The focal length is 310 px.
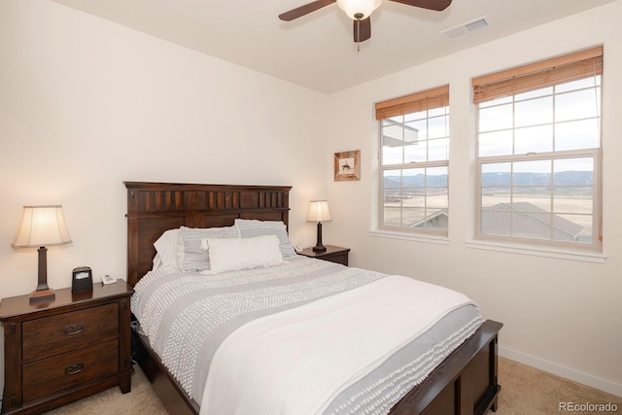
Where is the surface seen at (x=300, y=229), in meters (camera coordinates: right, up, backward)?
(-0.13, -0.29, -3.99)

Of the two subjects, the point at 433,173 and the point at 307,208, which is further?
the point at 307,208

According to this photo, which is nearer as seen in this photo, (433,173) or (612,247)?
(612,247)

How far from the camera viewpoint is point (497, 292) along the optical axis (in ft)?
9.23

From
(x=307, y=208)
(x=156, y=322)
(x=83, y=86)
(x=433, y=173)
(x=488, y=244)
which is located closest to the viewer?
(x=156, y=322)

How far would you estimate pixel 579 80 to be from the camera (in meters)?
2.49

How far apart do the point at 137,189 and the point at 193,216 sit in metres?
0.54

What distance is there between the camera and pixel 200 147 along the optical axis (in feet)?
10.1

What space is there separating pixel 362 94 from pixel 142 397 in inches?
144

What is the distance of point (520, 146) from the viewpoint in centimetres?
280

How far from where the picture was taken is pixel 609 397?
2.20m

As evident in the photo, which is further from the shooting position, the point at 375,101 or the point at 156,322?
the point at 375,101

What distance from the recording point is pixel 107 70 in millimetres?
2539

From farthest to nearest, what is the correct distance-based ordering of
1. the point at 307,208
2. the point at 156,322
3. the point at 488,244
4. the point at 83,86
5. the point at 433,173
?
1. the point at 307,208
2. the point at 433,173
3. the point at 488,244
4. the point at 83,86
5. the point at 156,322

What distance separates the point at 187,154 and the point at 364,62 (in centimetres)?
204

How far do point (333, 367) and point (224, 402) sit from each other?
0.48 meters

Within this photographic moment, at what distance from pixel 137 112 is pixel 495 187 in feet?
10.9

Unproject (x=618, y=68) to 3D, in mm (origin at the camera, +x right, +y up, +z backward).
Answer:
(2201, 995, -2238)

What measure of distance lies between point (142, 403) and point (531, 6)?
391cm

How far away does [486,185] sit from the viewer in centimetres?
300

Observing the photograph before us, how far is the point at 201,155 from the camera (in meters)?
3.10

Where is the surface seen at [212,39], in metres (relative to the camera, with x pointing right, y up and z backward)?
(-0.88, 1.50, -2.80)

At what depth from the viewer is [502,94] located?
2797 mm
